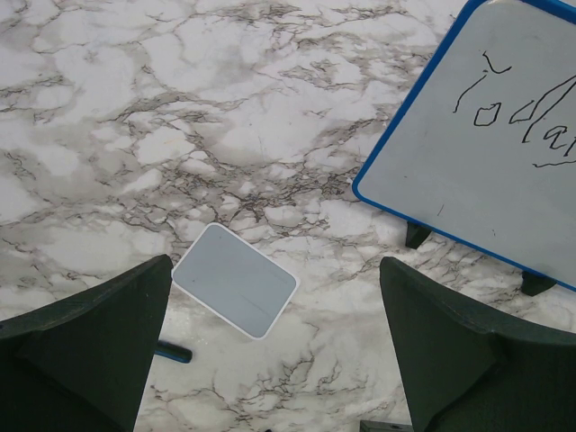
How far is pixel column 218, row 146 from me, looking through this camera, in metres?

0.376

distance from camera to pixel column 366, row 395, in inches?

13.0

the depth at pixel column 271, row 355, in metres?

0.329

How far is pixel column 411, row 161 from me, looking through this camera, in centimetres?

30.2

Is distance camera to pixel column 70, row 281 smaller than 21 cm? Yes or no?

No.

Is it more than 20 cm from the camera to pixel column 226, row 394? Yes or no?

Yes.

